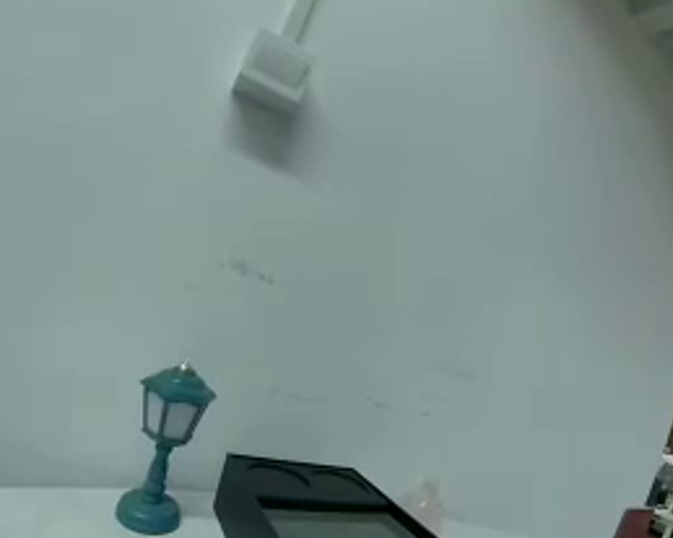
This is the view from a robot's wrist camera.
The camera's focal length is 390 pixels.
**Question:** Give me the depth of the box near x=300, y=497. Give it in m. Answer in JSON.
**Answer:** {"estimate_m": 0.388}

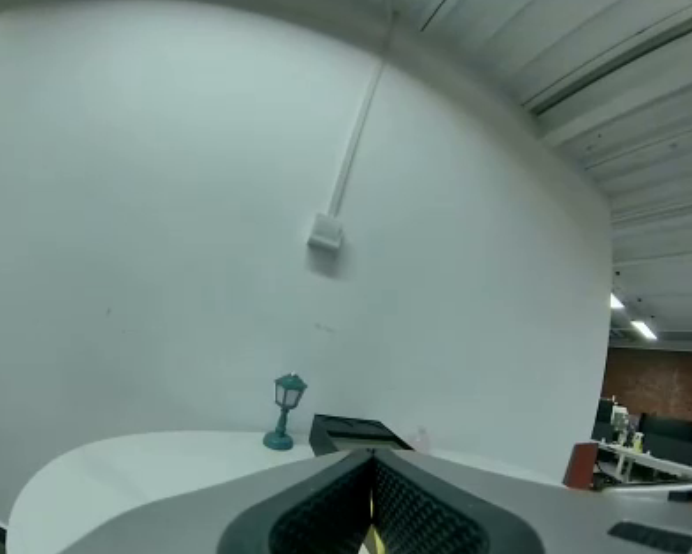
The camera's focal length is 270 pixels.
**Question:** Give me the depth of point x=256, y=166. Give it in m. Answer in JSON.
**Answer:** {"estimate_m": 0.767}

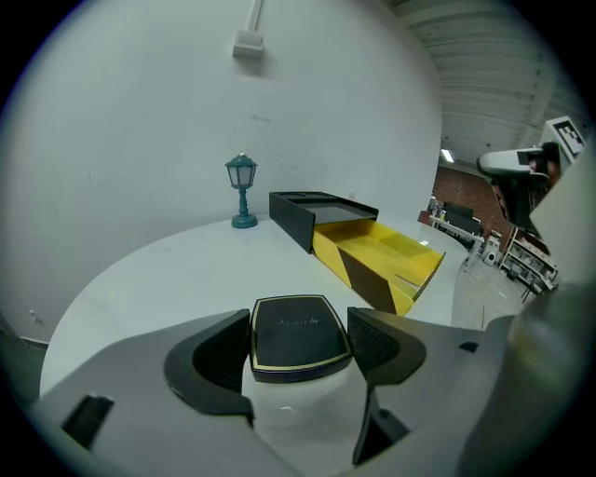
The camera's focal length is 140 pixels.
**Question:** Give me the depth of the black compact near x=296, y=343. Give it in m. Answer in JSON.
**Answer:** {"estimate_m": 0.077}

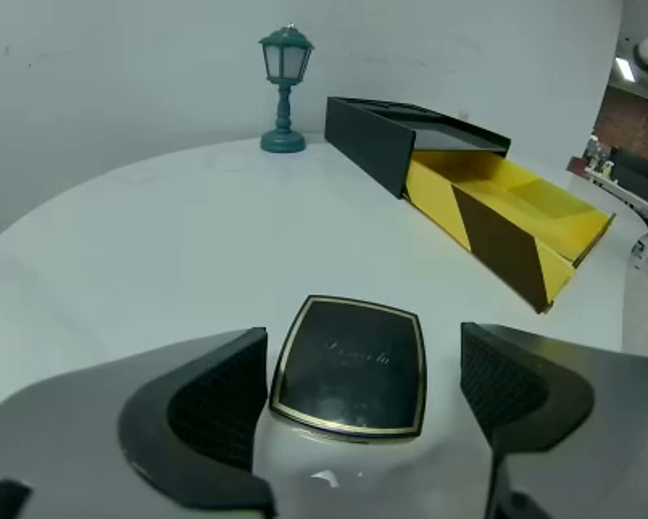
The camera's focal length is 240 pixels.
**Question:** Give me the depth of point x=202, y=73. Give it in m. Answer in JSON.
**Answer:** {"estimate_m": 0.323}

